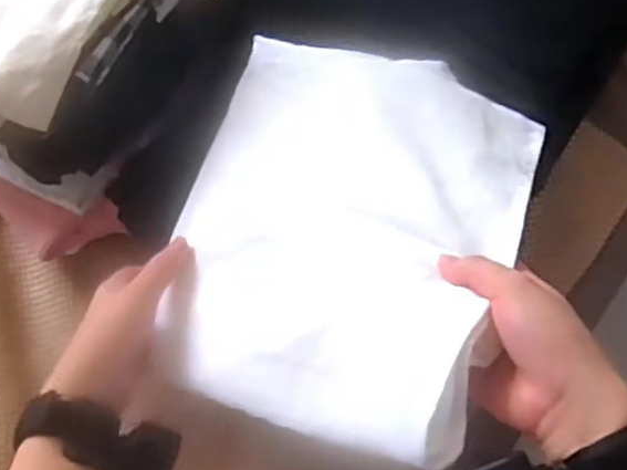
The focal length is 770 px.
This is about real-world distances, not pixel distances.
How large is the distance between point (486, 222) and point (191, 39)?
1.033 ft

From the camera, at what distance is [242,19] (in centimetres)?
65.7

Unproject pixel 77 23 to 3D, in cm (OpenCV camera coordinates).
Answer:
(-16.2, -14.5, 51.1)

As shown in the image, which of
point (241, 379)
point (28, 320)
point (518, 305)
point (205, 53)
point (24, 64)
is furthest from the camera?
point (28, 320)

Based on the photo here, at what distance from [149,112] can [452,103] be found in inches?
10.37

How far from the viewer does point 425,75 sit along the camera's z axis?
0.509 m

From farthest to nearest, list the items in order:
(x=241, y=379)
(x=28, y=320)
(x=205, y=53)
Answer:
(x=28, y=320), (x=205, y=53), (x=241, y=379)

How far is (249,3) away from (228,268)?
0.277 metres

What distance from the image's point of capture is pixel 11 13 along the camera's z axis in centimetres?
54.3

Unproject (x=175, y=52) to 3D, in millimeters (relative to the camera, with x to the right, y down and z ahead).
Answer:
(-116, -153, 627)

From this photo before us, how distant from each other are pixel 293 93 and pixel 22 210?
0.312 m

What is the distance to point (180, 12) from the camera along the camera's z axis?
62.0cm

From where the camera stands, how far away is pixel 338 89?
0.522 meters

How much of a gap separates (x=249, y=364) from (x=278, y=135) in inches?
6.51

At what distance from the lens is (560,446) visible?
0.370 m

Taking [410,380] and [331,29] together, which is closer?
[410,380]

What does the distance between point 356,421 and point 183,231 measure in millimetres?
193

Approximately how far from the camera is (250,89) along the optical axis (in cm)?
55.1

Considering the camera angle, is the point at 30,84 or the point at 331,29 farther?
the point at 331,29

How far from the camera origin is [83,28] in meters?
0.512

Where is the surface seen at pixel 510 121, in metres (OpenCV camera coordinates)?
(0.125, -0.073, 0.493)

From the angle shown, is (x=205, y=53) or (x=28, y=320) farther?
(x=28, y=320)

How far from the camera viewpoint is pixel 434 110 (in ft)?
1.633
